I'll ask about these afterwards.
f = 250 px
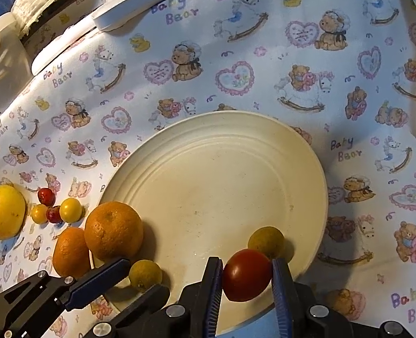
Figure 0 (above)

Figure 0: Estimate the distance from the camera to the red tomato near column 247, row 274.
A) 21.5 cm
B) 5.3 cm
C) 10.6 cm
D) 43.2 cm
C
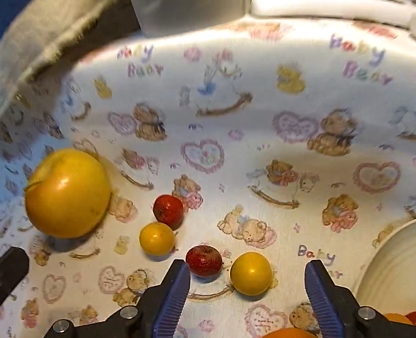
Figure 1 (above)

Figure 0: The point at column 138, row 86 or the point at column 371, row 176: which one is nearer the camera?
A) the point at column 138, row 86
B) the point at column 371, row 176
B
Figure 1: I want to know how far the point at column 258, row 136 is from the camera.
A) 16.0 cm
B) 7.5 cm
A
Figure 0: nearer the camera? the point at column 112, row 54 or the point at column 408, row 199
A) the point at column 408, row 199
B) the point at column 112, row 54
A
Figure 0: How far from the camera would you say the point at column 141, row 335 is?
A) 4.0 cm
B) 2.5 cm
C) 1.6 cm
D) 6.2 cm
D
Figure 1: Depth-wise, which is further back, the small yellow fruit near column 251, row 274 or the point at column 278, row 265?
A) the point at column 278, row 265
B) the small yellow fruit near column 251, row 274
A
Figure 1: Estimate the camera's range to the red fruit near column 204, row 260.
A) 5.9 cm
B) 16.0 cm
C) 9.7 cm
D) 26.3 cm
B
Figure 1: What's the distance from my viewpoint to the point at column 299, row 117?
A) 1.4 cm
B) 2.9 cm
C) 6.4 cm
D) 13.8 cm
D
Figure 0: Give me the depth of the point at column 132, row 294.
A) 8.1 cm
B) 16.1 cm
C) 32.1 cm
B
